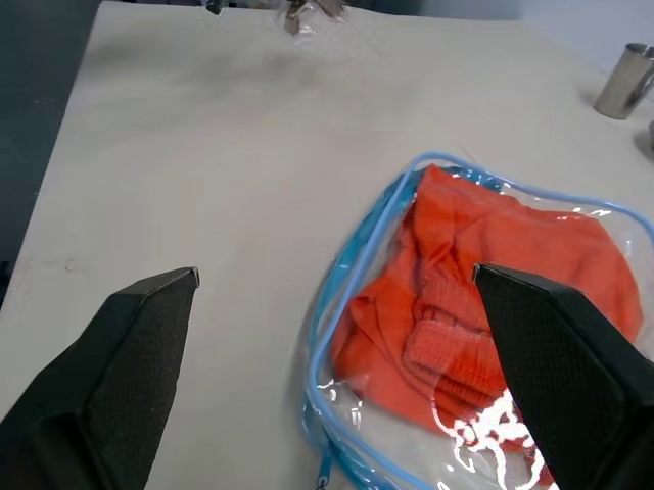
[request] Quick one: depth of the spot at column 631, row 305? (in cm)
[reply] 25.0 cm
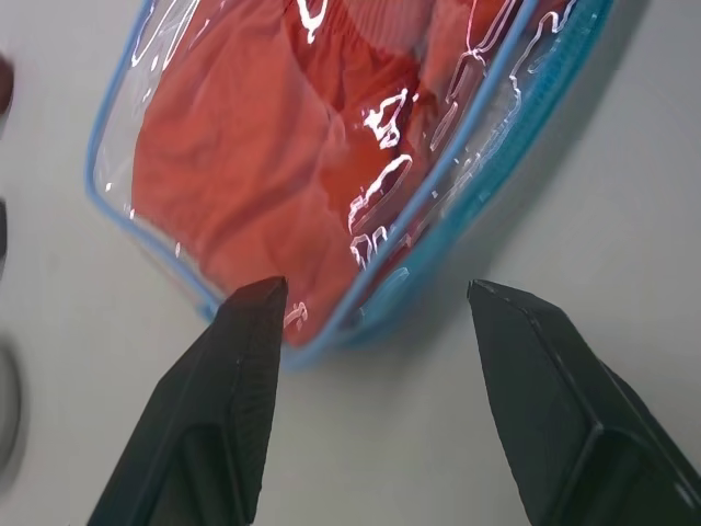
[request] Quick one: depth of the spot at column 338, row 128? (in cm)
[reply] 14.9 cm
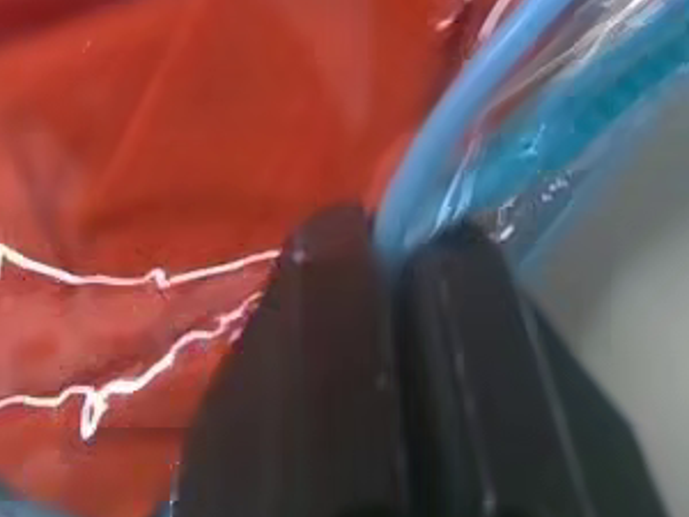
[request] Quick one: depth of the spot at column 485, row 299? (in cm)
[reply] 7.3 cm
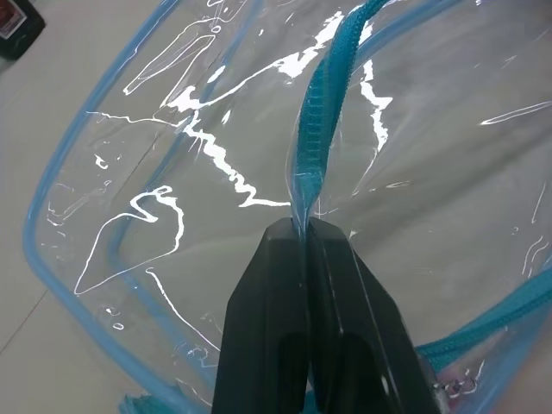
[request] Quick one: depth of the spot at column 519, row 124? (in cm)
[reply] 13.0 cm
